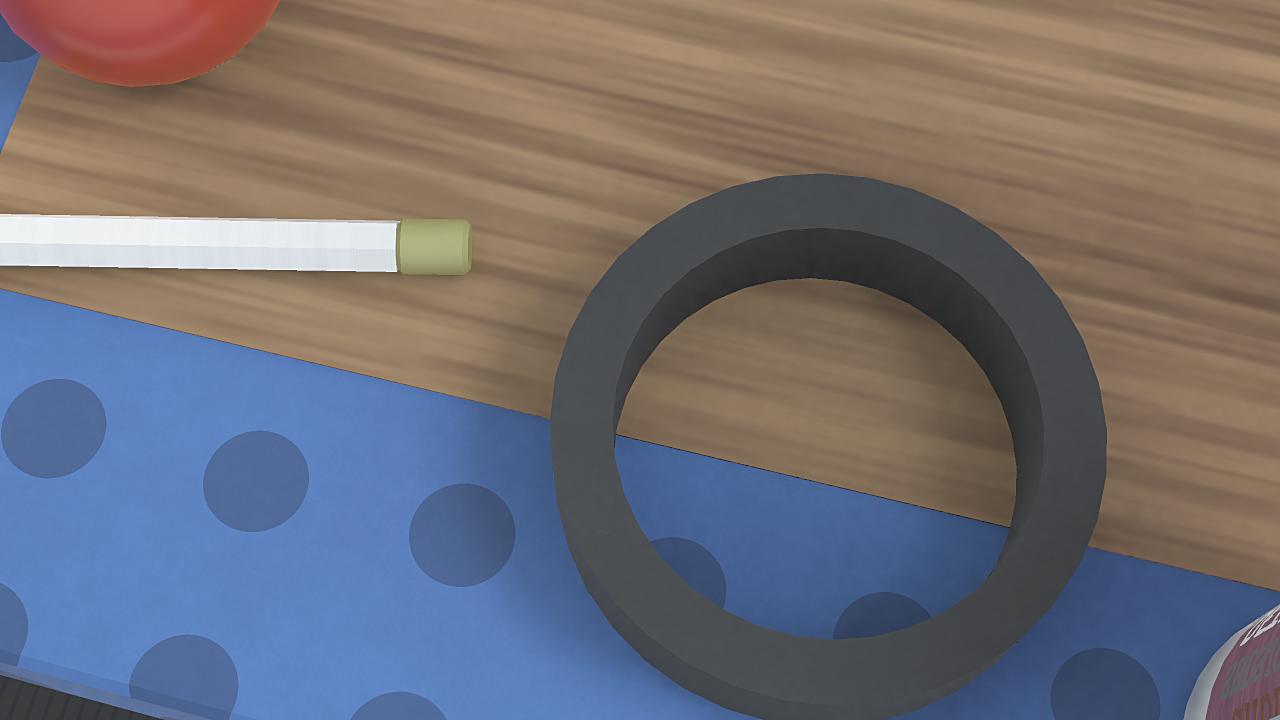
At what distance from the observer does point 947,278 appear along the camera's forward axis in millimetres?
333

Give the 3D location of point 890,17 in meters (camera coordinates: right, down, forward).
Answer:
(0.052, -0.071, 0.375)

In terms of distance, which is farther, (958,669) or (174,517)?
(174,517)

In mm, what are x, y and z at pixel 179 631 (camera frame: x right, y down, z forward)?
(-84, 49, 330)

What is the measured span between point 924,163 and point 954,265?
4.0 cm

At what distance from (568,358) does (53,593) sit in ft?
0.34

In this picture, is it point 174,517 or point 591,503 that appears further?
point 174,517

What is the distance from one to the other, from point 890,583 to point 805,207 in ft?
0.23

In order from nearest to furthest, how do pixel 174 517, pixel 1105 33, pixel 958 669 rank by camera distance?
pixel 958 669 < pixel 174 517 < pixel 1105 33

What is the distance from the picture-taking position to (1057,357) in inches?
12.74

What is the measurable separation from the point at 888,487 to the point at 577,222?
0.08 m

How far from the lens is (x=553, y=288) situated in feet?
1.16

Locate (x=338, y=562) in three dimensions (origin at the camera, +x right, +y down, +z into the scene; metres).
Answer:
(-0.056, 0.037, 0.335)

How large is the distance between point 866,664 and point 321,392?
11.6cm

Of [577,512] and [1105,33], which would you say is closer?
[577,512]

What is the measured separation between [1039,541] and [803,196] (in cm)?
7.6

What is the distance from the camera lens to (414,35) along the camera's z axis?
1.221ft

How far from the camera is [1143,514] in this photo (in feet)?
1.11

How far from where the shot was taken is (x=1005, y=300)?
1.074 ft

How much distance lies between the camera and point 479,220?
14.10 inches

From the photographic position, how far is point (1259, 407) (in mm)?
346

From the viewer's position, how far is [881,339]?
0.35 m

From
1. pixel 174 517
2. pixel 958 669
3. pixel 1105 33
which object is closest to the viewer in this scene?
pixel 958 669
